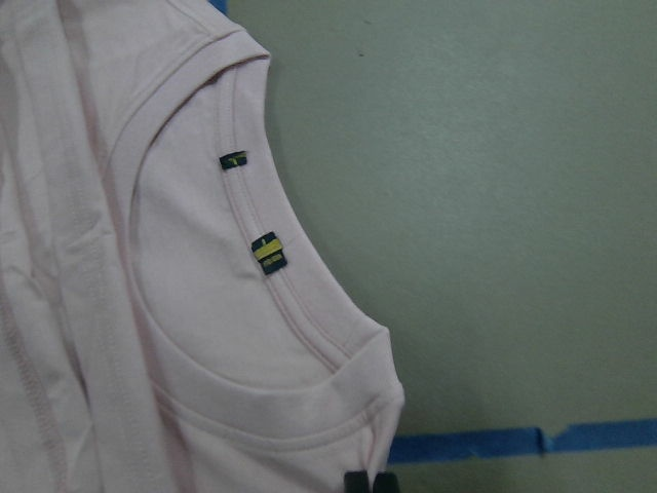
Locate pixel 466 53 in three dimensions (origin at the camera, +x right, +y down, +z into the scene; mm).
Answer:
(70, -97, 242)

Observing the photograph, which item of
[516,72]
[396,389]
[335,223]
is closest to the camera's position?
[396,389]

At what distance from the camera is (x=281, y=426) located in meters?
0.175

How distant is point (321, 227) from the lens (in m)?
0.212

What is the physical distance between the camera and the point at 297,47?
245 millimetres

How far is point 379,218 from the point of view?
0.698ft

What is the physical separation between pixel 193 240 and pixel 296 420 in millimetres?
89

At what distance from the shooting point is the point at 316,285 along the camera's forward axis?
0.197 meters

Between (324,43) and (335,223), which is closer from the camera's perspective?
(335,223)

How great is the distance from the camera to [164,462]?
174 mm

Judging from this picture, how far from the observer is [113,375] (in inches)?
7.36

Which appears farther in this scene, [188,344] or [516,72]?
[516,72]

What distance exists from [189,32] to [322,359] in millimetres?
179

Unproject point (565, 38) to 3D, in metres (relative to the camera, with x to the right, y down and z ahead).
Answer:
(0.121, -0.106, 0.244)

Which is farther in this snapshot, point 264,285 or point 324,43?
point 324,43

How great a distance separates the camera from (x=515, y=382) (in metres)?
0.187

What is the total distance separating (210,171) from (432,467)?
0.157 m

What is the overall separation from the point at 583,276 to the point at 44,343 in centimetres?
22.8

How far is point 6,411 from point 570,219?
0.250 meters

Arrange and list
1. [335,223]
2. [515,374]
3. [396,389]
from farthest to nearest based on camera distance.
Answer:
[335,223] → [515,374] → [396,389]

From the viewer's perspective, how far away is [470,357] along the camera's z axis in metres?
0.191

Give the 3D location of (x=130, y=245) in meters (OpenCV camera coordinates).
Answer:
(-0.089, 0.000, 0.211)

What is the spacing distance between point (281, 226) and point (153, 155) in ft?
0.239
